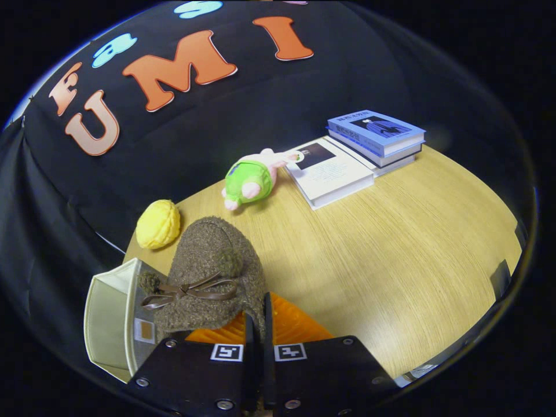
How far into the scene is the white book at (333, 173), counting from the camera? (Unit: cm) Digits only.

43.3

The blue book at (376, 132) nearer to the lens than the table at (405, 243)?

No

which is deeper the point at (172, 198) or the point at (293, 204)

point at (172, 198)

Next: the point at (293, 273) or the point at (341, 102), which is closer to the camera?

point at (293, 273)

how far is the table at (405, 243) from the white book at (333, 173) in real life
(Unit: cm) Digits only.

24.5

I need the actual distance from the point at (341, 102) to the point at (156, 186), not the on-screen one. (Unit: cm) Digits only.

88.5

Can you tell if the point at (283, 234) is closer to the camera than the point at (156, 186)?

Yes

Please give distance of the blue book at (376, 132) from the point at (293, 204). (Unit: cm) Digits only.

29.6

